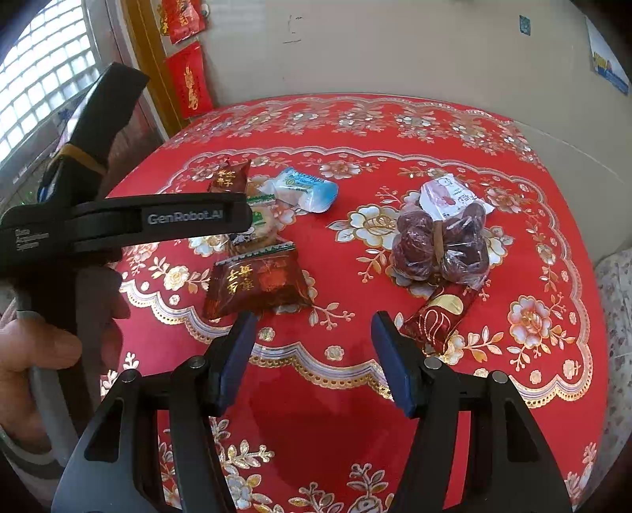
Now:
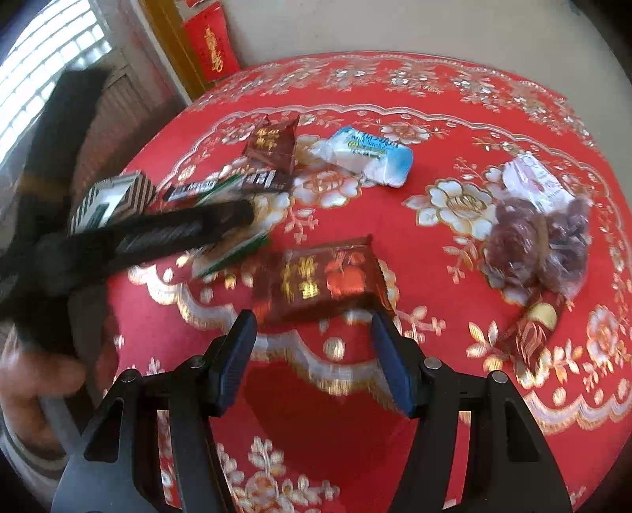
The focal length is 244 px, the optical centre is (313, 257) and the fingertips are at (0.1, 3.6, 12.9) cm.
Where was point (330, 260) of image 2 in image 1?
[261, 265]
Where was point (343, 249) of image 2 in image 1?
[272, 257]
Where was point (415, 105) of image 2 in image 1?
[354, 144]
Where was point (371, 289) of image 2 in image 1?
[290, 283]
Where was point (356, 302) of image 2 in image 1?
[282, 298]
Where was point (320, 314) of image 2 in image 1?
[255, 308]
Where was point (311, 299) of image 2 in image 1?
[247, 294]
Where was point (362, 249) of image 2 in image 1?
[285, 257]
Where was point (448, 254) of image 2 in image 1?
[360, 263]
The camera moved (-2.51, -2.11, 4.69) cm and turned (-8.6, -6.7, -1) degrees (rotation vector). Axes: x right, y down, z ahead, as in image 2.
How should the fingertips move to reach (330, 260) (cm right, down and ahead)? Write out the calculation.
In image 1: (261, 265)
Lens distortion: small
Corrected for the turn = (261, 265) rotated by (8.6, 6.7, 1) degrees = (290, 228)
Disparity in x = 290 - 330 = -40 px
Pixels from centre = 290 - 313 = -23 px
Depth = (focal length * move right - pixels from centre * move ahead) / disparity = (244 * (-2.51) - (-23) * 4.69) / (-40) = (-612.44 - (-107.87)) / (-40) = -504.57 / (-40) = 12.6 cm
Right of the camera = (x - centre x) * depth / focal length = (330 - 313) * 12.6 / 244 = 0.9 cm
Down from the camera = (y - centre y) * depth / focal length = (260 - 257) * 12.6 / 244 = 0.2 cm
Offset = (right, down, depth) - fingertips = (0.9, 0.2, 12.6) - (0.1, 3.6, 12.9) = (0.8, -3.4, -0.3) cm
Is that point where the fingertips would close? no
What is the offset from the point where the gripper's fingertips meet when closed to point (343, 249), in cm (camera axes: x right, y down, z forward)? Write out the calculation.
In image 1: (272, 257)
Lens distortion: small
Corrected for the turn = (272, 257) rotated by (8.6, 6.7, 1) degrees = (301, 220)
Disparity in x = 301 - 343 = -42 px
Pixels from centre = 301 - 313 = -12 px
Depth = (focal length * move right - pixels from centre * move ahead) / disparity = (244 * (-2.51) - (-12) * 4.69) / (-42) = (-612.44 - (-56.28)) / (-42) = -556.16 / (-42) = 13.2 cm
Right of the camera = (x - centre x) * depth / focal length = (343 - 313) * 13.2 / 244 = 1.6 cm
Down from the camera = (y - centre y) * depth / focal length = (249 - 257) * 13.2 / 244 = -0.4 cm
Offset = (right, down, depth) - fingertips = (1.6, -0.4, 13.2) - (0.1, 3.6, 12.9) = (1.5, -4.0, 0.3) cm
Is that point where the fingertips would close? no
